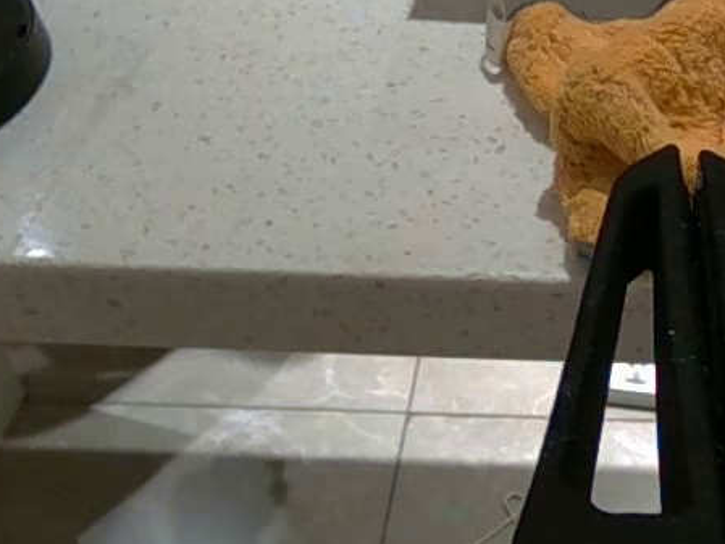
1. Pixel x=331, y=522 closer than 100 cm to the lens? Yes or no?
No
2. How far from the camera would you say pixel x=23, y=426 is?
Roughly 152 cm
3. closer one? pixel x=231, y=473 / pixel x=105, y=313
Pixel x=105, y=313
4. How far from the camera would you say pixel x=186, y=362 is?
Roughly 154 cm
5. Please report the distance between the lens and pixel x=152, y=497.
Roughly 140 cm
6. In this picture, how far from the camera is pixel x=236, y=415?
Roughly 147 cm
